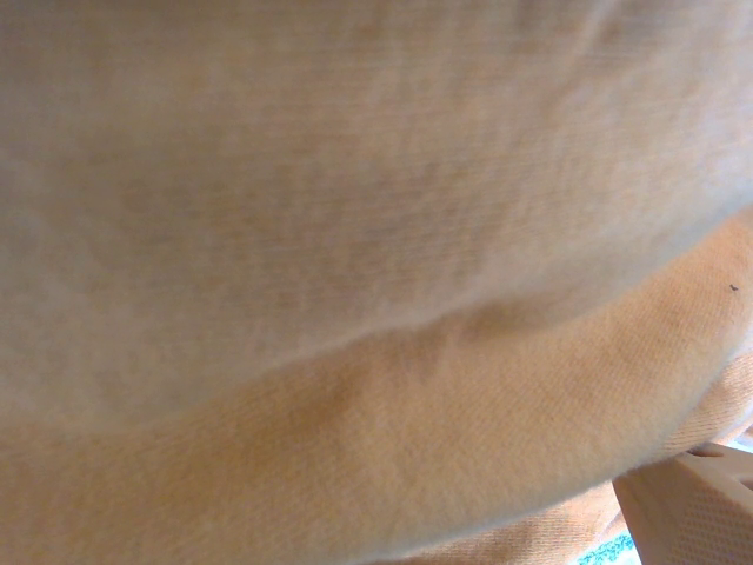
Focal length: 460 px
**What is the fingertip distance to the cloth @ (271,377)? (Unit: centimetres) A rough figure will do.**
Roughly 3 cm.

